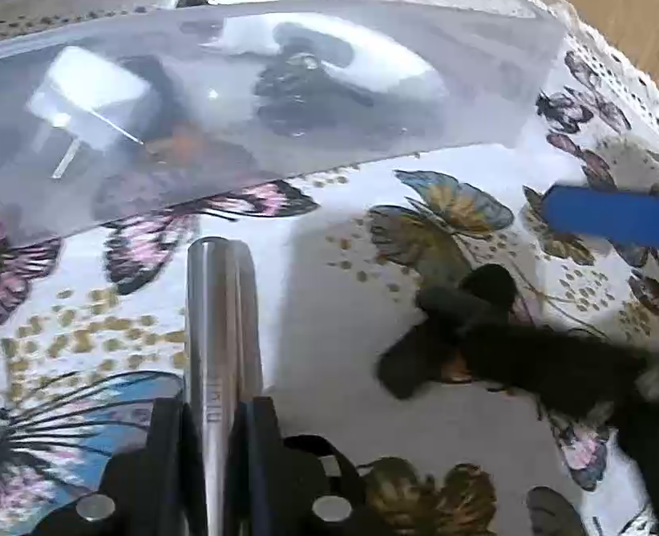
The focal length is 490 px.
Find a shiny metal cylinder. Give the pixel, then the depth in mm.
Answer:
(220, 351), 120 mm

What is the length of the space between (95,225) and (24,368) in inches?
2.22

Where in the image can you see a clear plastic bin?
(240, 94)

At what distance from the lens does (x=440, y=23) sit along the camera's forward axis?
16.3 cm

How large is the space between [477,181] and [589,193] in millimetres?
67

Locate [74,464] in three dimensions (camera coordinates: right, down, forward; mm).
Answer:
(-61, 49, 103)

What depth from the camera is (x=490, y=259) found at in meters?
0.189

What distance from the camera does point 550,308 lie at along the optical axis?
0.181 meters

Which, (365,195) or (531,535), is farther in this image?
(365,195)

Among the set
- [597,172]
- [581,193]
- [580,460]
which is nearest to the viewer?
[580,460]

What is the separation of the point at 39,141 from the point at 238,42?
0.062m

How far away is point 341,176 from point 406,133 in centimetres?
3.7

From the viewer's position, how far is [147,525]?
0.070 metres

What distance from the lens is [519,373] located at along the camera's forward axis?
0.106 metres

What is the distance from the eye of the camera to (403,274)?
0.171 m

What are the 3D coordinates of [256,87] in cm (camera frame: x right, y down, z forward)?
(-2.1, -5.6, 14.4)

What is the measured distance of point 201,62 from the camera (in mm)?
126

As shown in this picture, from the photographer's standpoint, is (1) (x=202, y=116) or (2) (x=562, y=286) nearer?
(1) (x=202, y=116)

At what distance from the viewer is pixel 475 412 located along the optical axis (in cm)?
14.3
